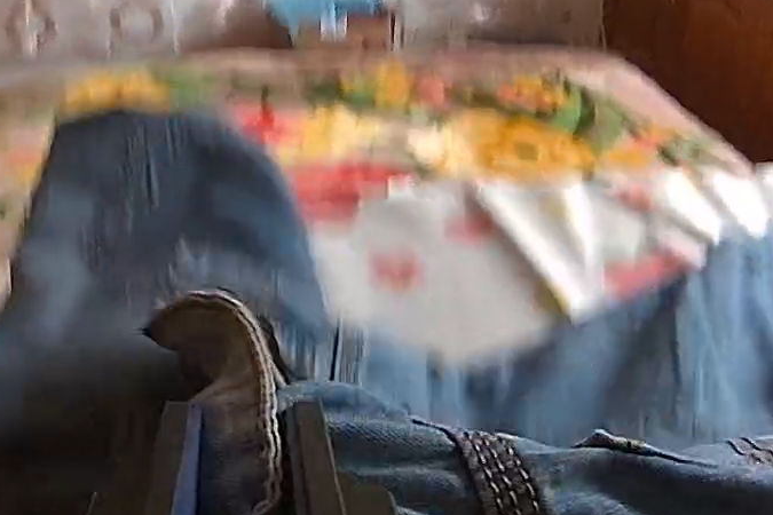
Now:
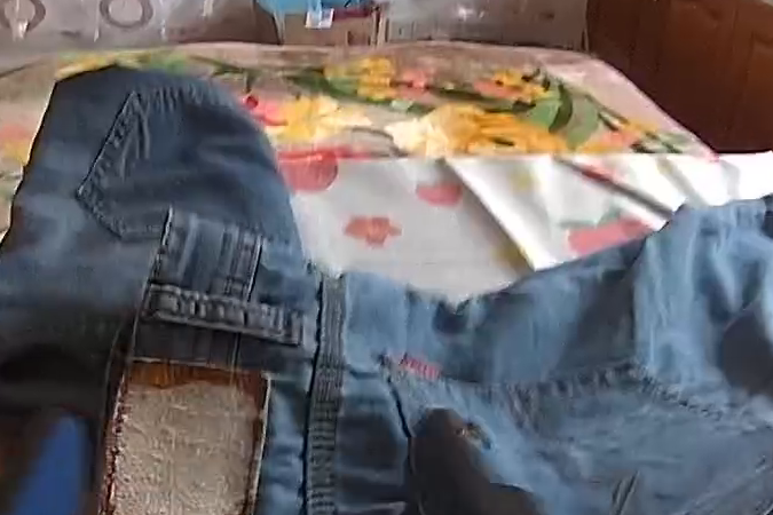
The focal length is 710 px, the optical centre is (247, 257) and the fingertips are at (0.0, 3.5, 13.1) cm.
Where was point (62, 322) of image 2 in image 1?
[66, 398]
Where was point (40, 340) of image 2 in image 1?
[42, 419]
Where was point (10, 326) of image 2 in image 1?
[11, 404]
